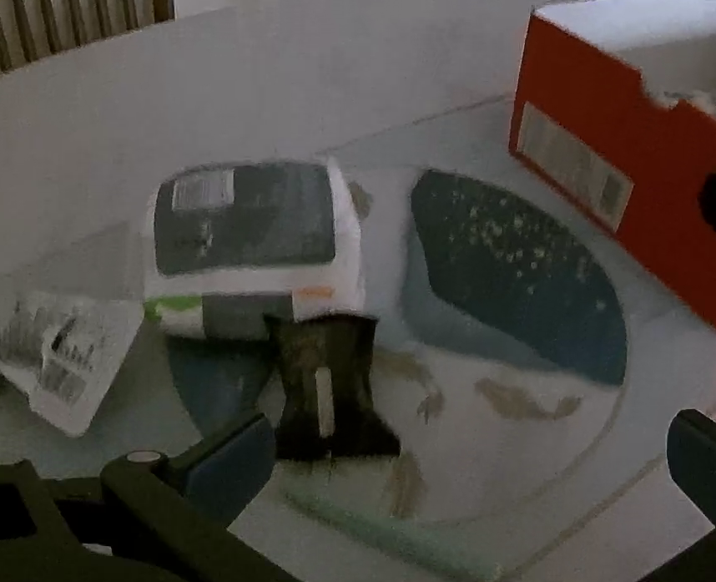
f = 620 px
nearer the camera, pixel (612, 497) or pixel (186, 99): Pixel (612, 497).
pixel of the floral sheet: Not in frame.
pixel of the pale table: (311, 69)
